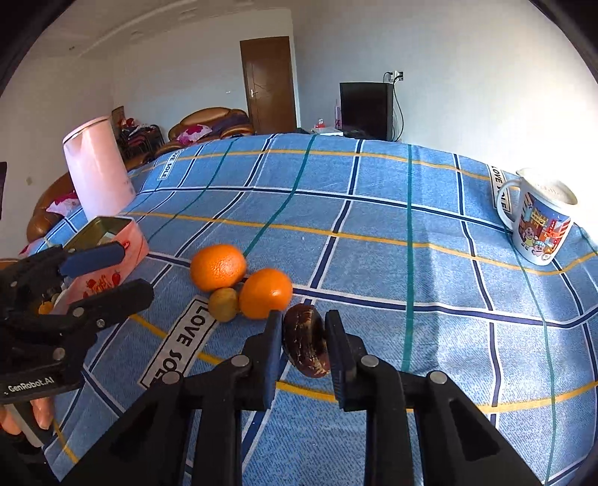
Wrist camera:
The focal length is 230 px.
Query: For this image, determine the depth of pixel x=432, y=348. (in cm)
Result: approx. 12.9 centimeters
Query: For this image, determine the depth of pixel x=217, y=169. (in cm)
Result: approx. 36.3 centimeters
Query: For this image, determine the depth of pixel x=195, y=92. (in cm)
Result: approx. 295.1 centimeters
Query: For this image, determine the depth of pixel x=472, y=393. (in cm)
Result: approx. 9.9 centimeters
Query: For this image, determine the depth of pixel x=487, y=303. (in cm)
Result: approx. 14.7 centimeters
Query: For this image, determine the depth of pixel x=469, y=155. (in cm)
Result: approx. 85.4 centimeters
